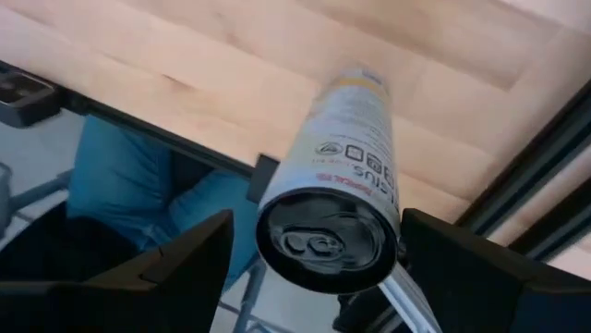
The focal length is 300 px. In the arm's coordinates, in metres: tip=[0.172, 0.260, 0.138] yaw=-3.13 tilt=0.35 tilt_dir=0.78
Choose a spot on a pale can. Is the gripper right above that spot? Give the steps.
Pale can: at (337, 176)
Spot straight below the gripper: (321, 219)
Error right in the image ≈ 0.004 m
Error up in the image ≈ 0.019 m
Image right, in the arm's axes = (cos(yaw), sin(yaw)) = (cos(-3.13), sin(-3.13)) = (-1.000, -0.012)
Image up, in the arm's axes = (-sin(yaw), cos(yaw)) = (0.012, -1.000)
Move = error right × image right + error up × image up = 0.004 × (-1.000, -0.012) + 0.019 × (0.012, -1.000) = (-0.004, -0.019) m
New position = tip + move = (0.172, 0.260) + (-0.004, -0.019) = (0.168, 0.241) m
Length of the move = √((-0.004)² + (-0.019)²) = 0.019 m
Lined up (within 0.02 m)? 0.019 < 0.02, so yes
